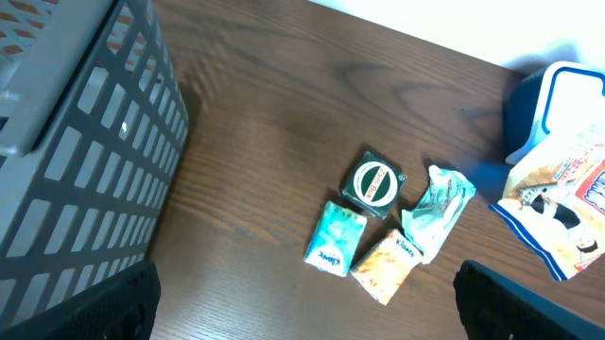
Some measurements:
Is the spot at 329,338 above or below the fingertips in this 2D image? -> below
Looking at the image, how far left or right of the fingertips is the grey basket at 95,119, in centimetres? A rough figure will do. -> left by 11 centimetres
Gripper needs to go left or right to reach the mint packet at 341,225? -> right
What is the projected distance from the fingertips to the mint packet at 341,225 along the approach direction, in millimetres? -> 222 millimetres
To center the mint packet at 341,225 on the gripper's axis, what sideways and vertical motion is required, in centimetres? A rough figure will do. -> right by 4 centimetres, down by 14 centimetres
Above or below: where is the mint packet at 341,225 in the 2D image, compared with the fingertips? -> above
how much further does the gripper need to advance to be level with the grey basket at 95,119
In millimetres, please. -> 87 millimetres
